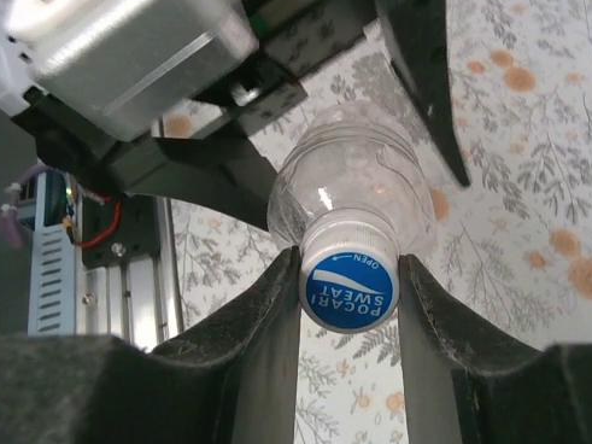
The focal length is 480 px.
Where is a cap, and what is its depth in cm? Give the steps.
Position in the image: (349, 275)
Opposite edges: (302, 270), (397, 270)
Apparent size = 397 - 302 = 95 px
Real size ≈ 2.6 cm
Depth = focal length × real size / apparent size = 480 × 2.6 / 95 = 13.1 cm
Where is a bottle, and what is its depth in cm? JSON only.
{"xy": [351, 196], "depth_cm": 16.7}
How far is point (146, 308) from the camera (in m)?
0.433
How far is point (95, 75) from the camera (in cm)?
9.9
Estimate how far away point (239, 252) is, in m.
0.462
